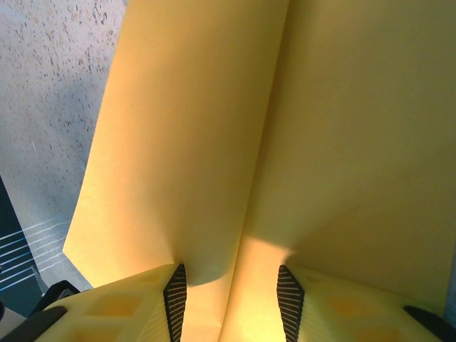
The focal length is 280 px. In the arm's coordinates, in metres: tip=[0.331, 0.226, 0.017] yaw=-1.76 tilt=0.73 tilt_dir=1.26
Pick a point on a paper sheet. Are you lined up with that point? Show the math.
Paper sheet: pixel (185, 142)
Where the gripper would land if lowered vertically: (250, 263)
Gap right in the picture ~ -0.021 m
Gap up in the picture ~ 0.043 m
Picture right, in the arm's axes = (cos(yaw), sin(yaw)) = (cos(-1.76), sin(-1.76)) = (-0.188, -0.982)
Picture up, in the arm's axes = (-sin(yaw), cos(yaw)) = (0.982, -0.188)
Move = gap right * picture right + gap up * picture up = -0.021 * (-0.188, -0.982) + 0.043 * (0.982, -0.188) = (0.046, 0.013) m
New position = tip + move = (0.331, 0.226) + (0.046, 0.013) = (0.377, 0.239) m
Length of the move = sqrt(0.046**2 + 0.013**2) = 0.048 m
Lined up (within 0.02 m)? 0.048 >= 0.02, so no
